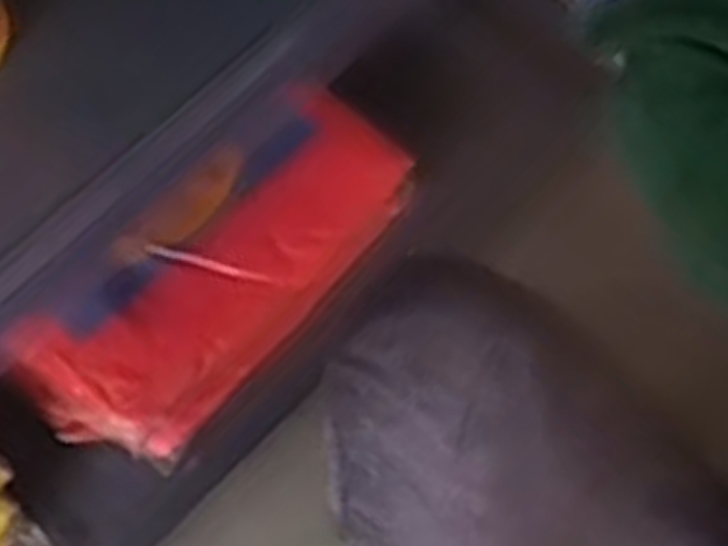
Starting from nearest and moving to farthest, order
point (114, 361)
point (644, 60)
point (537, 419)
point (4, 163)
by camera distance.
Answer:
1. point (644, 60)
2. point (537, 419)
3. point (4, 163)
4. point (114, 361)

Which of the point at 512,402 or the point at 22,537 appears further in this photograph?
the point at 22,537

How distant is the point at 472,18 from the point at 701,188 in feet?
1.750

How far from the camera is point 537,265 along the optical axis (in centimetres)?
110.7

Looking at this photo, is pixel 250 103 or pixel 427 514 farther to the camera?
pixel 250 103

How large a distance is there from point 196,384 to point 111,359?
0.163 feet

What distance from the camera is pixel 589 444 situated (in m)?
0.536

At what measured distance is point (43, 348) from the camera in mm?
816

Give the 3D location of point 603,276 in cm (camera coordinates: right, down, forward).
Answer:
(18.7, 0.3, 108.0)

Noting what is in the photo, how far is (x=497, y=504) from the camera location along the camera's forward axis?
1.752 ft

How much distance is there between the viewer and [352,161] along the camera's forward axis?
34.08 inches

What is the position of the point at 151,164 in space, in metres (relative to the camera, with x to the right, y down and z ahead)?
(-0.127, -0.065, 0.843)

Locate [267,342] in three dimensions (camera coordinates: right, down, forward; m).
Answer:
(-0.057, 0.041, 0.829)

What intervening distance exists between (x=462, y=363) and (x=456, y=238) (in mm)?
581

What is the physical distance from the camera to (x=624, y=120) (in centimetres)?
49.0

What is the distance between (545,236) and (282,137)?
0.998 ft

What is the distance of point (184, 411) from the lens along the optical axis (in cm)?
82.4

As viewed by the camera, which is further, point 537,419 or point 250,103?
point 250,103

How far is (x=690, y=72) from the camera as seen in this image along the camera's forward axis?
47.2cm

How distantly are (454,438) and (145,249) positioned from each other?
34.3 centimetres

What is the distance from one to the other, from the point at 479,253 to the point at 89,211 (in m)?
0.397

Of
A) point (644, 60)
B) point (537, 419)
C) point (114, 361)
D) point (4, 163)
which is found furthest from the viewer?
point (114, 361)

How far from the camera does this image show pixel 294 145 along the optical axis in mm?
871
